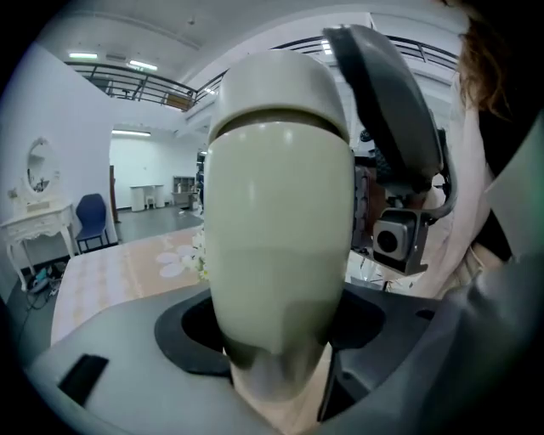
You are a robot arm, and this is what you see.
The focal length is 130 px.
**how far the surface at (339, 141) from the surface at (316, 101)
I need it in cm.**
That's roughly 5.5 cm.

**I'm checking: the surface at (316, 101) further than 20 cm from the camera?**
No

**Work out how far the surface at (193, 121) is from the camera's viewpoint. I need it in cm.**
About 247.1 cm from the camera.

**Give me the range from the camera to the surface at (339, 141). I need it in cm.**
Somewhere near 11.0 cm.

**I'd like the distance from the camera to the surface at (278, 118). I need it in cm.**
Depth: 11.1 cm.

